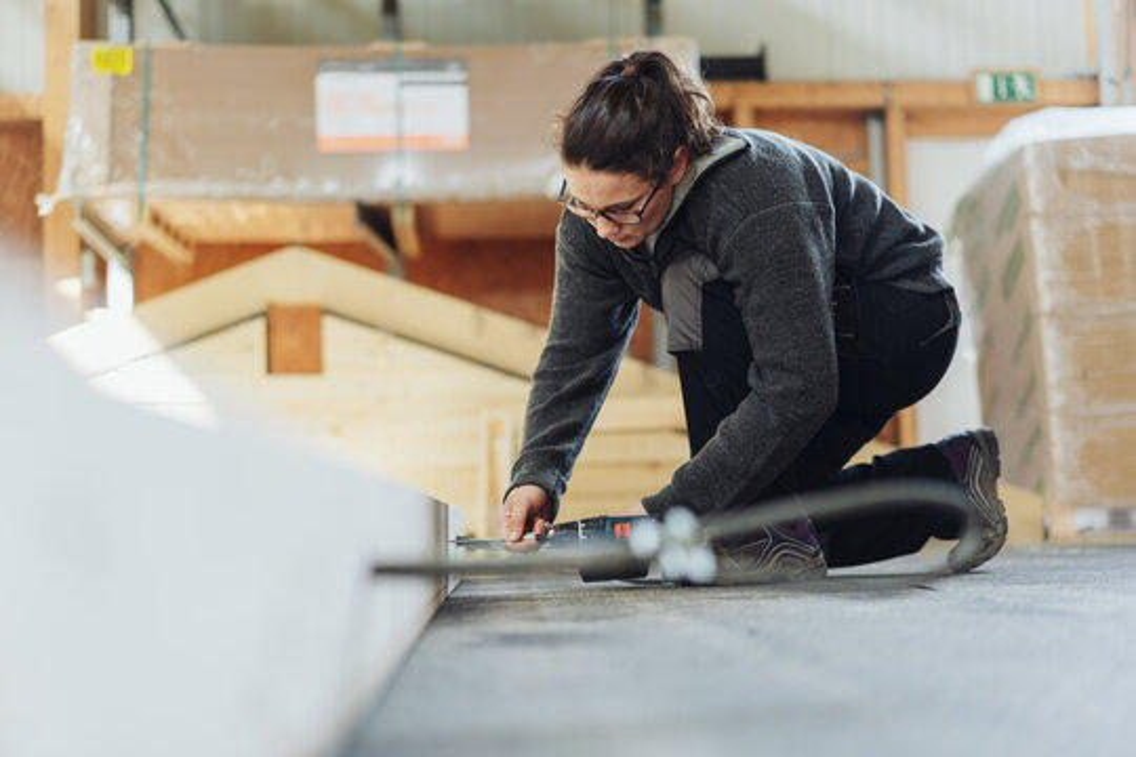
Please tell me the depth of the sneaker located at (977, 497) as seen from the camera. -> Approx. 2.87 metres.
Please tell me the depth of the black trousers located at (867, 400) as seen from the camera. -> Approx. 2.90 metres.
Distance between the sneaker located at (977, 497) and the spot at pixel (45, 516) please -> Approx. 1.88 metres.
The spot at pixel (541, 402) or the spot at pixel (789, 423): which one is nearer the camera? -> The spot at pixel (789, 423).
